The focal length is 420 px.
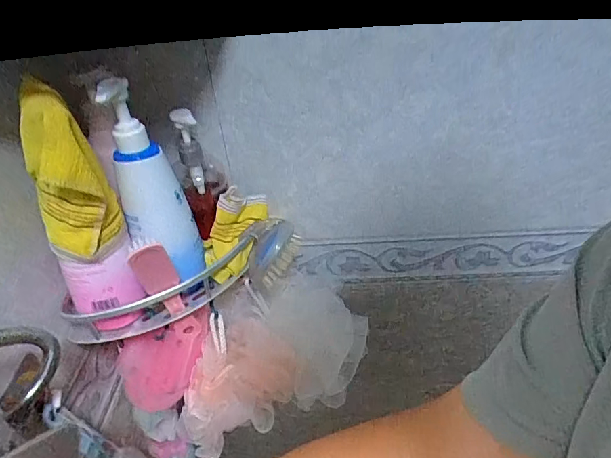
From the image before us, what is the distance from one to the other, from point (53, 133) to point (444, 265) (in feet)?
1.691

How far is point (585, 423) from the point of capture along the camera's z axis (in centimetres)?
21.4

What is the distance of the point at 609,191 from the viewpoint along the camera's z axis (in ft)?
1.800

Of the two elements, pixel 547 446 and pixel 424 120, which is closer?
pixel 547 446

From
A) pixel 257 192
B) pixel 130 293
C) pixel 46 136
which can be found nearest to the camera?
pixel 46 136

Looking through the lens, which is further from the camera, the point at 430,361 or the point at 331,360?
the point at 430,361

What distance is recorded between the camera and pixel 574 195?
54.6 centimetres

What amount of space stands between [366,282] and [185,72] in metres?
0.387

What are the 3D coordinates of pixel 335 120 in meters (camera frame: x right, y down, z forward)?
(0.032, -0.114, 0.441)

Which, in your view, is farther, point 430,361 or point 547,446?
point 430,361

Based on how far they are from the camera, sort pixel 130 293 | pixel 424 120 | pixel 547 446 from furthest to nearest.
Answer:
1. pixel 424 120
2. pixel 130 293
3. pixel 547 446

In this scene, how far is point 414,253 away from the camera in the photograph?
602 millimetres

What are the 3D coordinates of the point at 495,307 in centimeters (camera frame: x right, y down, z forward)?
(30.5, 12.5, 67.1)

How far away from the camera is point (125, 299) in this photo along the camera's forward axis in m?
0.425

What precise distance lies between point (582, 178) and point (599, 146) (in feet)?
0.140

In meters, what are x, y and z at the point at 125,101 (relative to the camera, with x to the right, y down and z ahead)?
(-0.165, -0.117, 0.383)

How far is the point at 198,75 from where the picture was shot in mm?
468

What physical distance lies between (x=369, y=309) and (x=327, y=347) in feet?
0.521

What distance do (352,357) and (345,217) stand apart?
188 millimetres

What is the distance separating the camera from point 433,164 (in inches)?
20.26

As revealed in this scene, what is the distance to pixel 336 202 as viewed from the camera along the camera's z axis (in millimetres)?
544

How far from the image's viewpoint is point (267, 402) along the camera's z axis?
506 millimetres

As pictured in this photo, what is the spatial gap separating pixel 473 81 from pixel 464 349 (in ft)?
1.550
